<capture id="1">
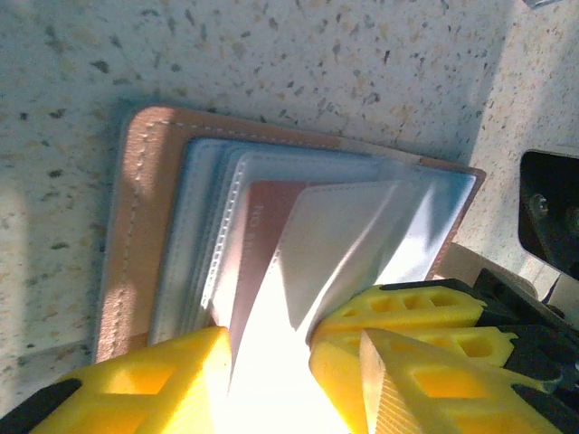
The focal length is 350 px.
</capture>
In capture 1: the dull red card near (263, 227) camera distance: 90 mm
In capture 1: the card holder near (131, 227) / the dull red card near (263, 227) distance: 31 mm
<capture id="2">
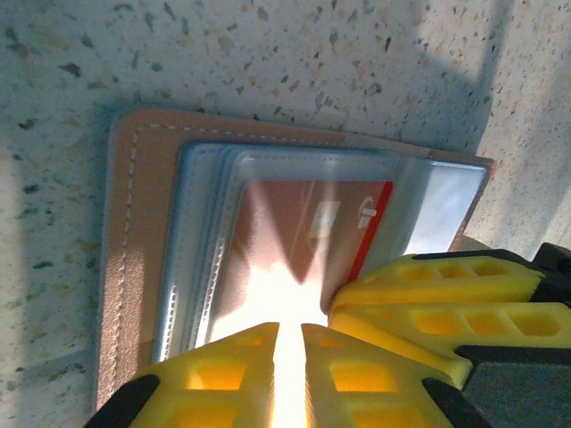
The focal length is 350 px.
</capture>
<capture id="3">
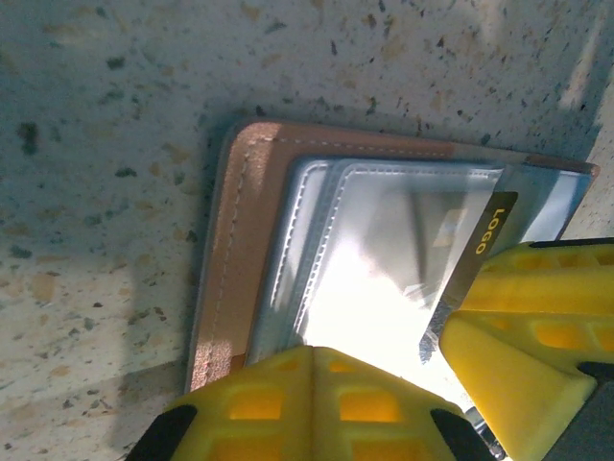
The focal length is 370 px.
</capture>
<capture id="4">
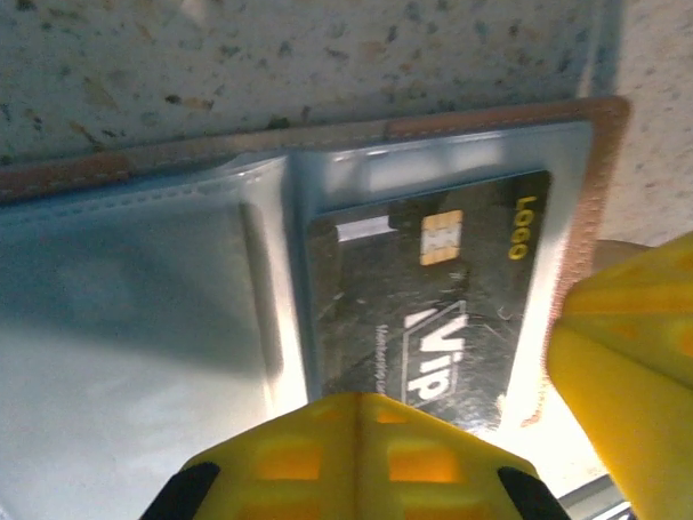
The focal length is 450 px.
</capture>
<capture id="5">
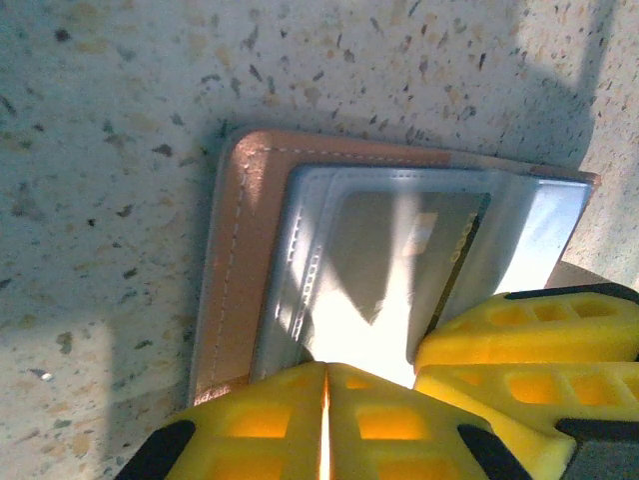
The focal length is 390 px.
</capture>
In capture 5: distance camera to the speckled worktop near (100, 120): 53 mm
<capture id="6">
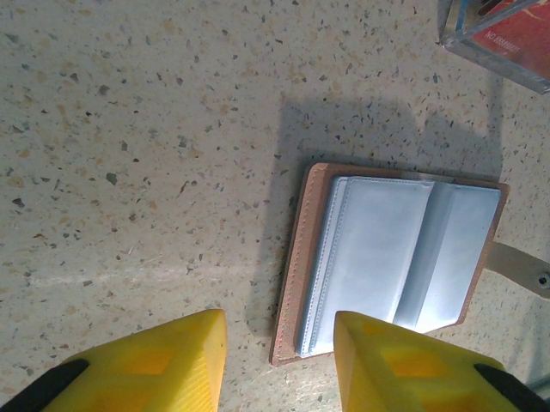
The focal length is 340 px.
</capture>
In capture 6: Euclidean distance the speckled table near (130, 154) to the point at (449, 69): 159 mm
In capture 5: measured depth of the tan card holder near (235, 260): 69 mm
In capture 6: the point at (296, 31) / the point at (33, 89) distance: 91 mm
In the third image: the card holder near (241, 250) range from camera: 70 mm
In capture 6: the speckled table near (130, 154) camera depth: 115 mm
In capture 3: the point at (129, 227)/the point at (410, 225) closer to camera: the point at (129, 227)
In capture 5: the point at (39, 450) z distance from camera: 69 mm
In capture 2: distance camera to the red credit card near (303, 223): 90 mm
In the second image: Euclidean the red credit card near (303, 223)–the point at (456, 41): 80 mm
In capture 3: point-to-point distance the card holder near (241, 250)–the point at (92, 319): 30 mm
